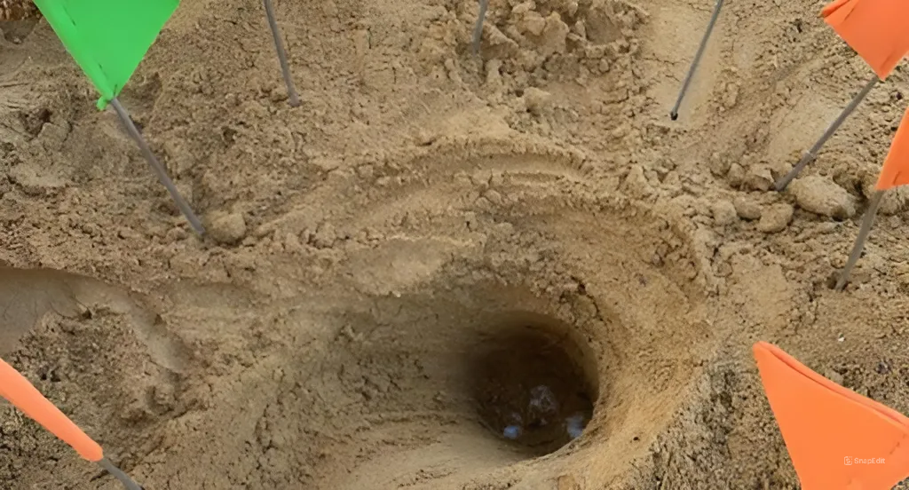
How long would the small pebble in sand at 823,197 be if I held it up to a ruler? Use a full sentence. Measured end to end, the small pebble in sand at 823,197 is approximately 0.3 feet.
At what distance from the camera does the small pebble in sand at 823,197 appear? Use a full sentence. Along the camera's viewing axis, the small pebble in sand at 823,197 is 4.6 feet out.
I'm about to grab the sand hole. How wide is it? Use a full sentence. Width-wise, the sand hole comes in at 0.6 feet.
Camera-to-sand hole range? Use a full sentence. From where the picture was taken, the sand hole is about 5.6 feet away.
